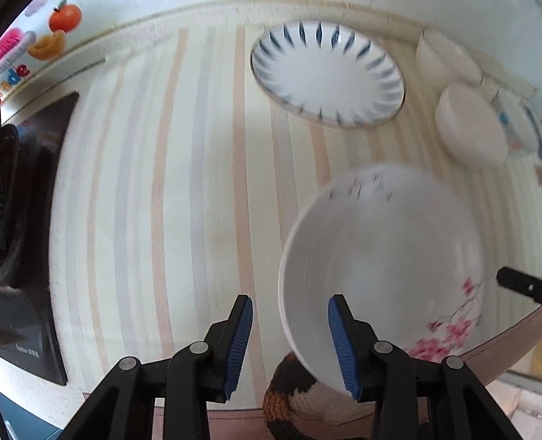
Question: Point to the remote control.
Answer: I can't answer that: there isn't a remote control in the photo.

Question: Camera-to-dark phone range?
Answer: I'd need a view that shows the dark phone, and this one doesn't.

